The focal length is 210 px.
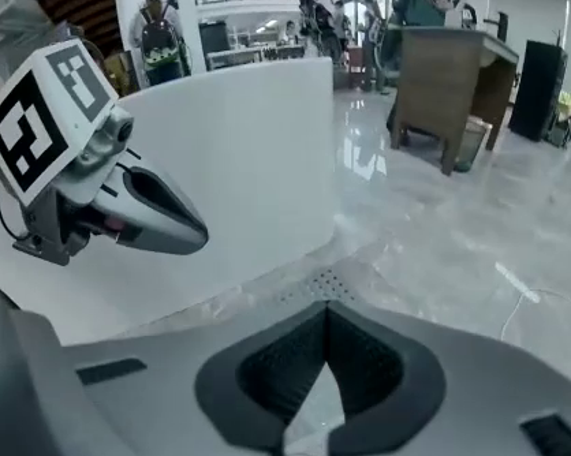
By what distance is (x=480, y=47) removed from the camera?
0.416 m

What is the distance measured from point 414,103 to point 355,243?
899mm

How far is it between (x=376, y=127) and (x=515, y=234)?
4.419 feet

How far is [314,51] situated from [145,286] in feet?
10.419

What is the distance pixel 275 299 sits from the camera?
622 mm

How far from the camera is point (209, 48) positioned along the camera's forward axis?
2.328 m

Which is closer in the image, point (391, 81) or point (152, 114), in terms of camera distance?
point (152, 114)

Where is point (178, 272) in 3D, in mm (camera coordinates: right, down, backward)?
(-293, 124, -554)

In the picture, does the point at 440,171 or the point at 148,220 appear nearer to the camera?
the point at 148,220

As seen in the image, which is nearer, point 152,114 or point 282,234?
point 152,114

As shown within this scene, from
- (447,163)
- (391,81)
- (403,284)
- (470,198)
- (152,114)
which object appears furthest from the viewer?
(391,81)

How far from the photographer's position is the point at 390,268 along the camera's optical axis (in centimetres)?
61.4

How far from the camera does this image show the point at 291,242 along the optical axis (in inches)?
26.13

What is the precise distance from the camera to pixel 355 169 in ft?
3.458

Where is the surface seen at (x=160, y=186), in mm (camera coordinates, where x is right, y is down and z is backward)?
(-119, -36, -184)

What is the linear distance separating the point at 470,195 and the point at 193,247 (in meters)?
1.155

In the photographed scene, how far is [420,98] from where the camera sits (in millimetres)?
831

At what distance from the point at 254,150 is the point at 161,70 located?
2268 mm

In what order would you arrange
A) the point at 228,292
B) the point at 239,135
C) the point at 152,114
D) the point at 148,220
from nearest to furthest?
the point at 148,220, the point at 152,114, the point at 239,135, the point at 228,292

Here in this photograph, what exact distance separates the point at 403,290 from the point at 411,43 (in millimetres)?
1206

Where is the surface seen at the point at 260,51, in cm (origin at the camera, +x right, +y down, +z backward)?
(-44.4, -232.3, -219.8)

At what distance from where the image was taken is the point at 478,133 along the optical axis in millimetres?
727

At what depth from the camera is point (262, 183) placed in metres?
0.493
